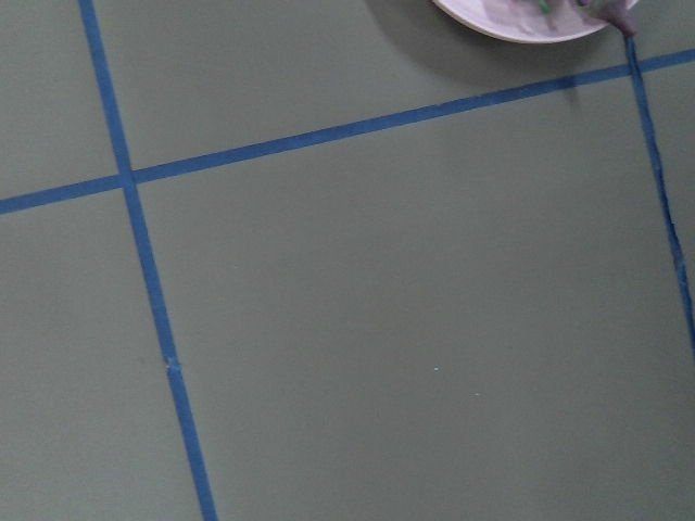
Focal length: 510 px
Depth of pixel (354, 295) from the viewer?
38.0 centimeters
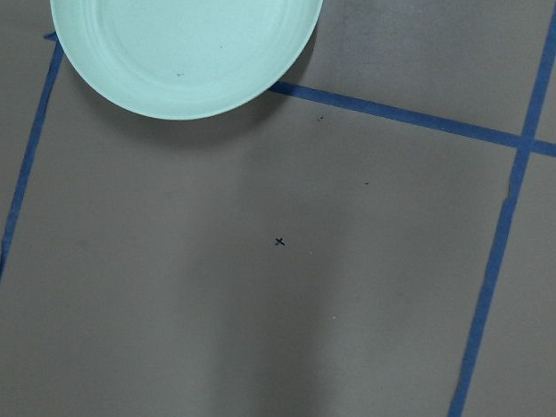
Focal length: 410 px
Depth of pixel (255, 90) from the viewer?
32.4 centimeters
